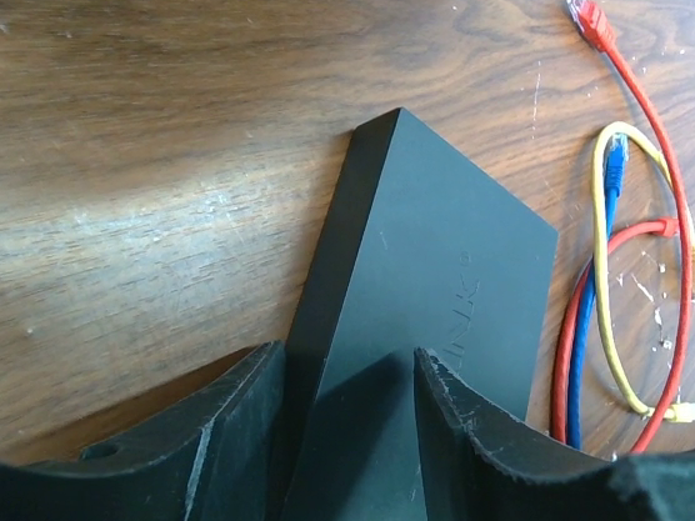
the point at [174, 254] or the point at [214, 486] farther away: The point at [174, 254]
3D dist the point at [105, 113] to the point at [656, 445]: 36.5 centimetres
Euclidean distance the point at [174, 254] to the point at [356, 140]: 7.4 centimetres
